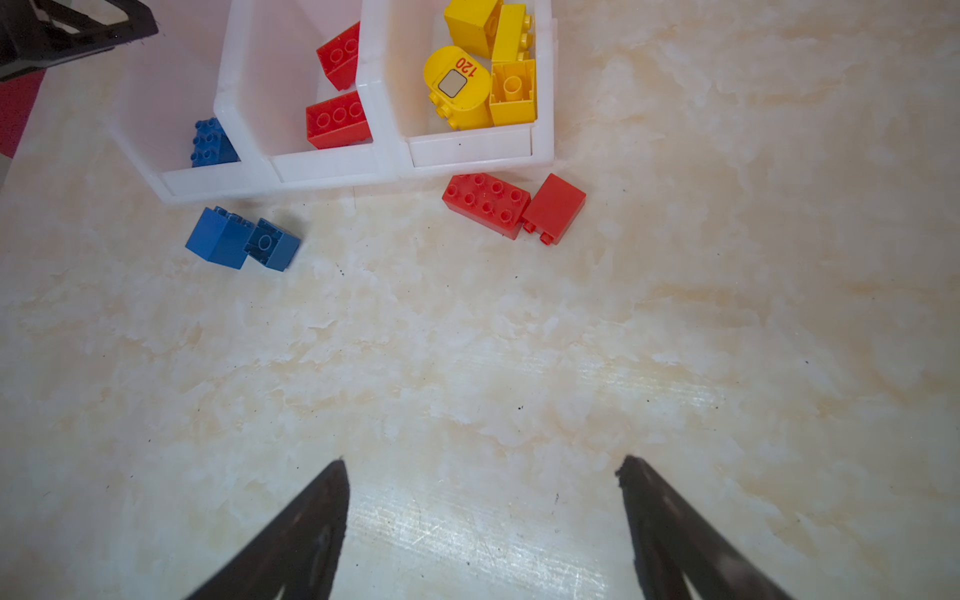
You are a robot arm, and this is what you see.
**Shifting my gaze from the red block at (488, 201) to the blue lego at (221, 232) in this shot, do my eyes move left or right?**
Left

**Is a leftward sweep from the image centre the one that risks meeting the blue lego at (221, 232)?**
Yes

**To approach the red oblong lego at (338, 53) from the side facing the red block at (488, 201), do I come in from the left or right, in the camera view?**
Right

